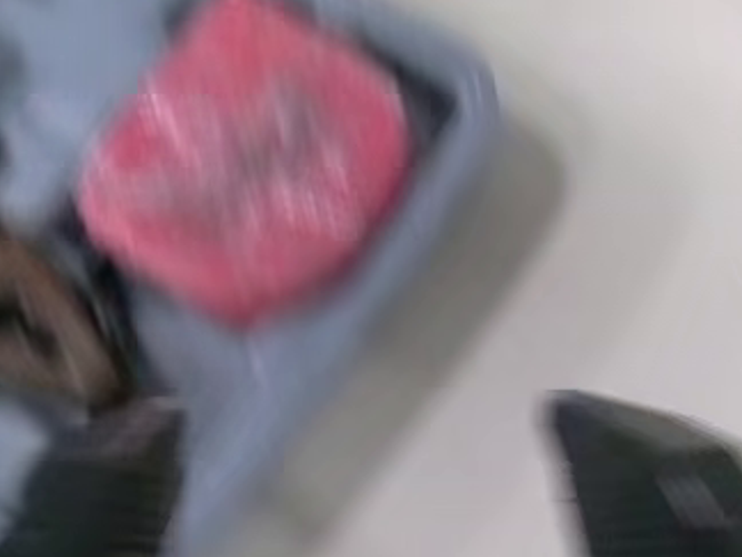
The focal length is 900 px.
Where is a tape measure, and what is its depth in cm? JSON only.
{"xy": [243, 179], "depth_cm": 15.6}
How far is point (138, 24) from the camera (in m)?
0.184
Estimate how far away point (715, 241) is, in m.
0.154
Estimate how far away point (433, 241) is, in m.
0.154
